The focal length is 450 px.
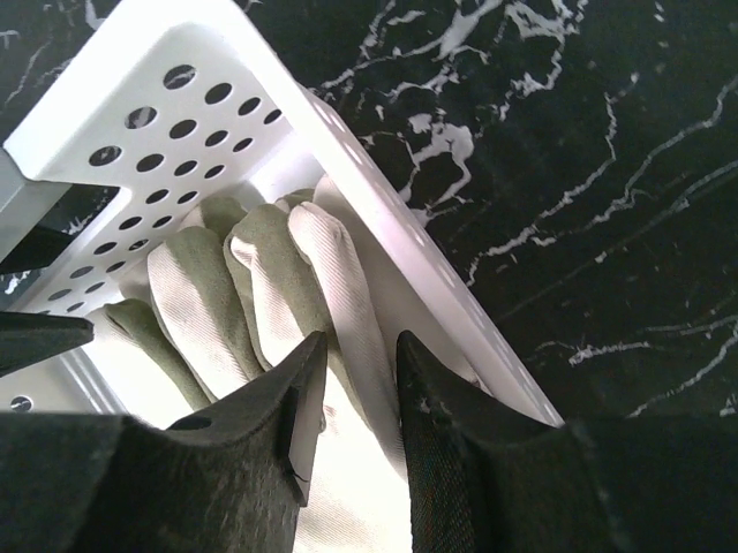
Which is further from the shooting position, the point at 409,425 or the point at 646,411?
the point at 646,411

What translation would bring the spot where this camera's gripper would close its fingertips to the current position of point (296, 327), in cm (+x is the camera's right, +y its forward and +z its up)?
(-2.2, 0.5, 0.4)

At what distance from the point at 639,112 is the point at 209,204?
0.151m

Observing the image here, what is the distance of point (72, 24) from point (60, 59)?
0.60 inches

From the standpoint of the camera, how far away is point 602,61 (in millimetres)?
145

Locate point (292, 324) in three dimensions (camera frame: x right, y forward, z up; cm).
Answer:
(-2.6, 15.4, -1.5)

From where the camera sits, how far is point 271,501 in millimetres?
61

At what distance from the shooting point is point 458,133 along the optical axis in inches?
6.29

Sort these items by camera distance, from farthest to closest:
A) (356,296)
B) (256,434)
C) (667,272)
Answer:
(667,272)
(356,296)
(256,434)

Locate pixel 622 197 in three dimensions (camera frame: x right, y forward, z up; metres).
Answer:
(0.085, 0.152, 0.028)

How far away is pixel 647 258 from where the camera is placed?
154 mm

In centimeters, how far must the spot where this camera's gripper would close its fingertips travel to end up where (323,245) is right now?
3.7

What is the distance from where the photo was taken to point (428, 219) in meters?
0.168

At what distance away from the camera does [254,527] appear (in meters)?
0.062

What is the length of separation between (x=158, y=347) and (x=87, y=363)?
0.070m

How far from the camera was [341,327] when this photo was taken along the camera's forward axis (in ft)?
0.434

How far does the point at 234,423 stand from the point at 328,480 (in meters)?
0.109

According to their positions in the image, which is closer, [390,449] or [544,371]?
[390,449]

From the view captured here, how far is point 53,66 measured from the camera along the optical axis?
0.631 ft

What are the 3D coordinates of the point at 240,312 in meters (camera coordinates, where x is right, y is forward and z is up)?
(-0.047, 0.164, -0.011)

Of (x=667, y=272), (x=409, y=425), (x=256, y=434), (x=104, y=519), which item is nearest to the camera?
(x=104, y=519)

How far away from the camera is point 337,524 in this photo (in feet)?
0.573

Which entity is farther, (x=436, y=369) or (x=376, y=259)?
(x=376, y=259)

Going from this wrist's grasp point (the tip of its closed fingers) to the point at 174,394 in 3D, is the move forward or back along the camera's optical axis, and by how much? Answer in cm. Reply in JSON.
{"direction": "forward", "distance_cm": 2.5}

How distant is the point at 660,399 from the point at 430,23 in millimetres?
156

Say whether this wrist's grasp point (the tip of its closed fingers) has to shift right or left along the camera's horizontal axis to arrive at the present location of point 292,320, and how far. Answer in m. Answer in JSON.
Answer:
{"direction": "left", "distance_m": 0.024}

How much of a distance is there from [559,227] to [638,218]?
0.99 inches
